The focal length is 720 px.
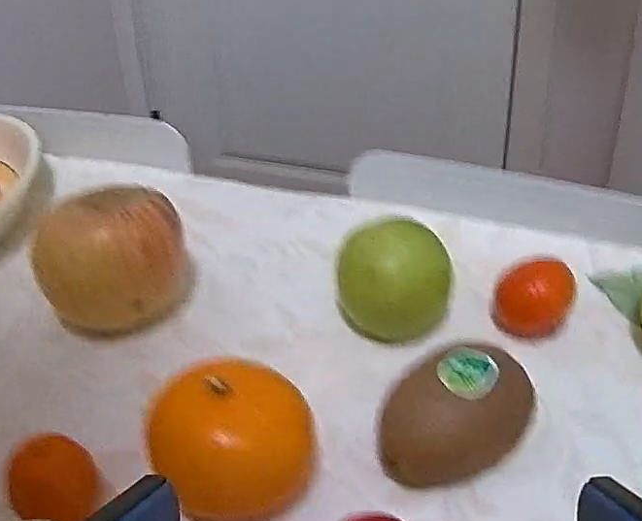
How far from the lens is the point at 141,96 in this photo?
1551mm

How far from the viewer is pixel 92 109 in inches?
57.68

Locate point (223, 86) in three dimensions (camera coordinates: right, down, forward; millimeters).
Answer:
(-204, -364, 1475)

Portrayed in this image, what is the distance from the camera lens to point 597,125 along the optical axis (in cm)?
121.9

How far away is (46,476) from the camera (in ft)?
0.802

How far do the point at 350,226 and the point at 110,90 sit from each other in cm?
125.3

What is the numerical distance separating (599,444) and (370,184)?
194 mm

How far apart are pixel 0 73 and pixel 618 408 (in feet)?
3.996

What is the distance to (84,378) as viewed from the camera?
32.0cm

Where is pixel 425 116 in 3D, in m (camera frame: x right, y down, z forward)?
(0.196, -0.275, 1.348)

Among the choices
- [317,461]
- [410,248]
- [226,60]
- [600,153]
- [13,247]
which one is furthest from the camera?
[226,60]

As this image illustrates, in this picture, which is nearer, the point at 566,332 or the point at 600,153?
the point at 566,332

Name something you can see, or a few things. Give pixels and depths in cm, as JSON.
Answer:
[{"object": "big orange", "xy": [231, 438], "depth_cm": 23.5}]

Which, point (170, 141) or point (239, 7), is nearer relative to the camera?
point (170, 141)

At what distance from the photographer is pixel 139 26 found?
4.767 feet

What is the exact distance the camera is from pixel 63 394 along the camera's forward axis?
313 mm

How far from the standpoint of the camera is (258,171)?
1.577 meters

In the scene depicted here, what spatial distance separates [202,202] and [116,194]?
100mm
